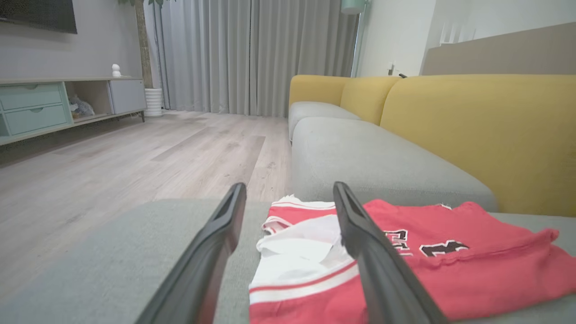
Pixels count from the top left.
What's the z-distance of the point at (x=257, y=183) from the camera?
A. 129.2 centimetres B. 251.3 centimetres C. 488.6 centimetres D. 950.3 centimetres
A. 129.2 centimetres
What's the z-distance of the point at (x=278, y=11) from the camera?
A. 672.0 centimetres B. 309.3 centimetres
B. 309.3 centimetres
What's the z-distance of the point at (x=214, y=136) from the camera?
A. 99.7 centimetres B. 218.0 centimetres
B. 218.0 centimetres
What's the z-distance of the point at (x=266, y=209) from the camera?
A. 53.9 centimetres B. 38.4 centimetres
B. 38.4 centimetres
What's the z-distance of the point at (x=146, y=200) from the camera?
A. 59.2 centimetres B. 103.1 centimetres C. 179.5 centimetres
B. 103.1 centimetres
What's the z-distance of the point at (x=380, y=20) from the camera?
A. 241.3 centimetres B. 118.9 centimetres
A. 241.3 centimetres
